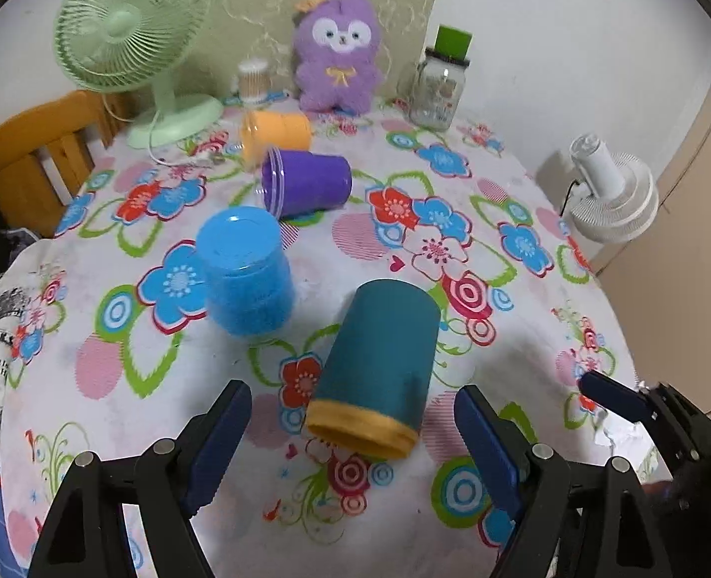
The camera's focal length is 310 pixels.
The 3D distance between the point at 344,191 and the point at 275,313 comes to 0.14 m.
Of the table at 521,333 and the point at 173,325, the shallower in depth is the point at 173,325.
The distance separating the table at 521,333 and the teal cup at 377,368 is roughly 0.17 m.
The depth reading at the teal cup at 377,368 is 0.16 m.
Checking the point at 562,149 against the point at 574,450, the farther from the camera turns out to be the point at 562,149.
